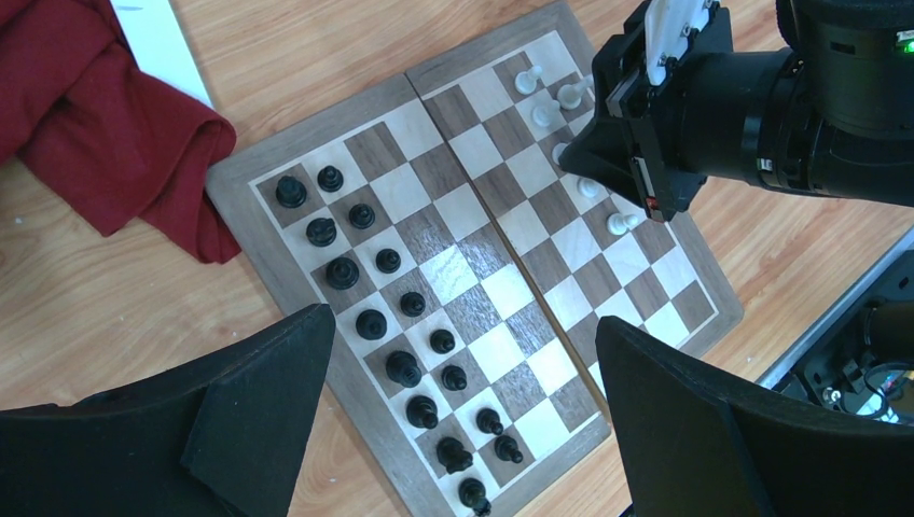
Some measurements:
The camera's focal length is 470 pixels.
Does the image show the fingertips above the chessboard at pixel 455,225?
No.

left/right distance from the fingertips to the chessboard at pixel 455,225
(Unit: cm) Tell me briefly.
From here, 0.8 centimeters left.

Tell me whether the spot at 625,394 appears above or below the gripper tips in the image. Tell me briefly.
The spot at 625,394 appears below the gripper tips in the image.

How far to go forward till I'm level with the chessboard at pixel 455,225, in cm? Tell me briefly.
About 13.5 centimeters along the axis.

